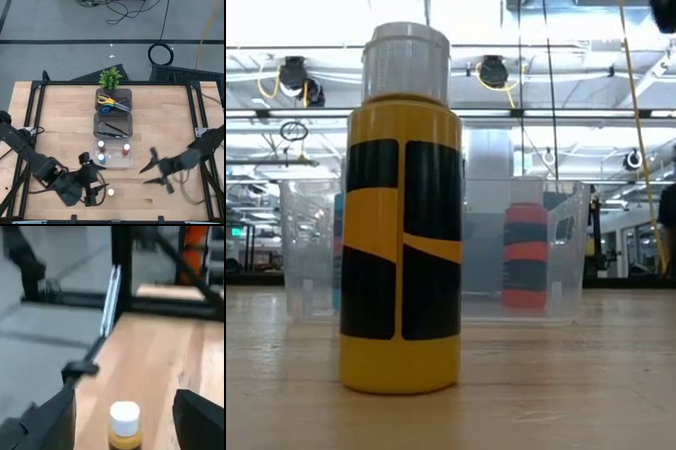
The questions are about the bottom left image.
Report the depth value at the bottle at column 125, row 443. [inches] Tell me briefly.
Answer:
The bottle at column 125, row 443 appears at a camera distance of 10.3 inches.
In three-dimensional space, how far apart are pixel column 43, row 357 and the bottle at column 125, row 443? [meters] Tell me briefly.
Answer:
The distance from pixel column 43, row 357 to the bottle at column 125, row 443 is 1.996 meters.
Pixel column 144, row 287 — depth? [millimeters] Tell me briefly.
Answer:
The distance from the camera to pixel column 144, row 287 is 807 millimeters.
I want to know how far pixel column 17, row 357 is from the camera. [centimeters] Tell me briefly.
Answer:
Pixel column 17, row 357 appears at a camera distance of 220.1 centimeters.
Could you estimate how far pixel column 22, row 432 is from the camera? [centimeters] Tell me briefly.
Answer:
The camera sees pixel column 22, row 432 at a depth of 6.7 centimeters.
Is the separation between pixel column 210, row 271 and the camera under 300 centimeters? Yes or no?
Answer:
yes
